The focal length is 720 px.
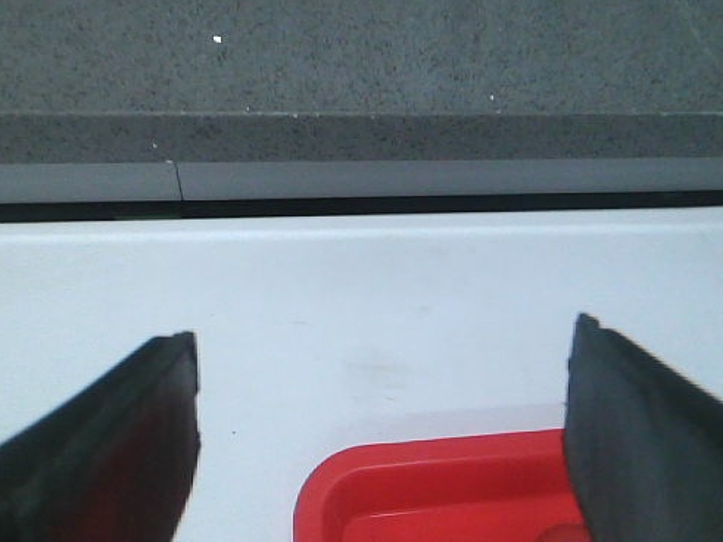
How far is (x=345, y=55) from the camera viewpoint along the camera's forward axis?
0.486 m

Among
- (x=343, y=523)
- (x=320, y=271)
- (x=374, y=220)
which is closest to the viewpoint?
(x=343, y=523)

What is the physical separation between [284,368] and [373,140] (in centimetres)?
15.4

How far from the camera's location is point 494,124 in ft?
1.509

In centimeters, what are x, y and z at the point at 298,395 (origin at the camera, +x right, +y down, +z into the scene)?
(-3.7, 7.2, 43.2)

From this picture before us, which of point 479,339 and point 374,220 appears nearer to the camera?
point 479,339

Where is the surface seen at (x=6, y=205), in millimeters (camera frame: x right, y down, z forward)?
(-245, -46, 509)

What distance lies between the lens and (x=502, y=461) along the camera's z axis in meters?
0.378

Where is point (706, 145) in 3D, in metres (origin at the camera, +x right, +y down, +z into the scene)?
(0.237, -0.086, 0.487)

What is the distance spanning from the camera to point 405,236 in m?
0.516

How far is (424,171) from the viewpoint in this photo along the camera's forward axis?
0.505m

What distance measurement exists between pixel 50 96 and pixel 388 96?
0.207 meters

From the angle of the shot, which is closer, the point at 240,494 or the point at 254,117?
the point at 240,494

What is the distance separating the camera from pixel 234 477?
1.310ft

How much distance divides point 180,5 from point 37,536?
50.4cm

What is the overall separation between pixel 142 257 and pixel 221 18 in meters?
0.177

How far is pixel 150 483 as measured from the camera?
0.097m

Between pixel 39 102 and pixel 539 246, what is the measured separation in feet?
1.123

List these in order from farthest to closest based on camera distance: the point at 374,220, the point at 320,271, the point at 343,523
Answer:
the point at 374,220, the point at 320,271, the point at 343,523

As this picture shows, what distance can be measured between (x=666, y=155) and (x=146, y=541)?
47.6cm

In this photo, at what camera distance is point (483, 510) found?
1.279ft

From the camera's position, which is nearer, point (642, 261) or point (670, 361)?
point (670, 361)

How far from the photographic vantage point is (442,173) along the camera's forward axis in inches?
20.00
